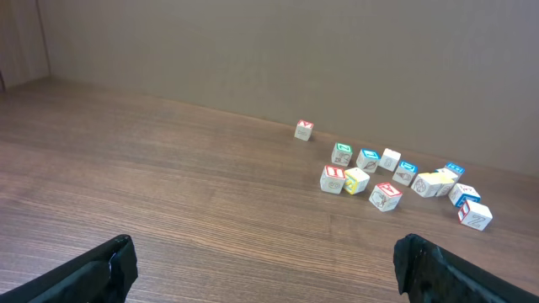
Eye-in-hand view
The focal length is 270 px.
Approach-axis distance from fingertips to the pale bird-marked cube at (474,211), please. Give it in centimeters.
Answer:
25.8
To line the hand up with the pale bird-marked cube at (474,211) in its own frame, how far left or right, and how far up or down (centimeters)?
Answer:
right by 30.8, then down by 18.8
